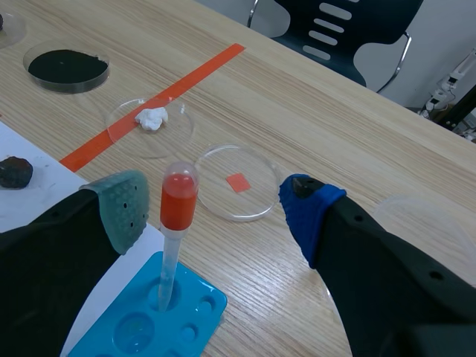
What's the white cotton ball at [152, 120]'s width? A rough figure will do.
2 cm.
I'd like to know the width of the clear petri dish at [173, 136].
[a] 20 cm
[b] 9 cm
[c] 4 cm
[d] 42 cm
[b] 9 cm
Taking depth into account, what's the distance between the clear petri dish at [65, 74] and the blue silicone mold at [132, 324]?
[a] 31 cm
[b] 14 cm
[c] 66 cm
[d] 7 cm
[a] 31 cm
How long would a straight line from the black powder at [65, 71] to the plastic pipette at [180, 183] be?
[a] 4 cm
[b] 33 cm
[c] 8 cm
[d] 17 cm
[b] 33 cm
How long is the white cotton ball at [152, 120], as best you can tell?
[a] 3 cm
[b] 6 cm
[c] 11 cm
[a] 3 cm
